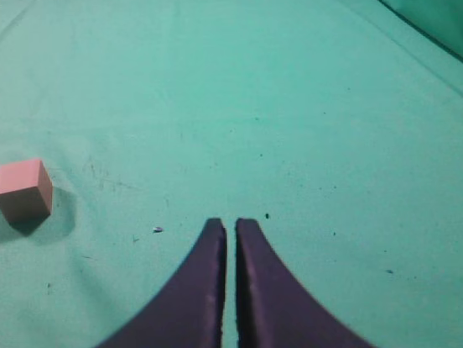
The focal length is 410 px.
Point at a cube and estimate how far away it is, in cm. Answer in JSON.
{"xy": [23, 189], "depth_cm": 28.4}
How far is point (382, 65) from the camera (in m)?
0.45
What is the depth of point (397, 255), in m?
0.26
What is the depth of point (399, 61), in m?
0.45
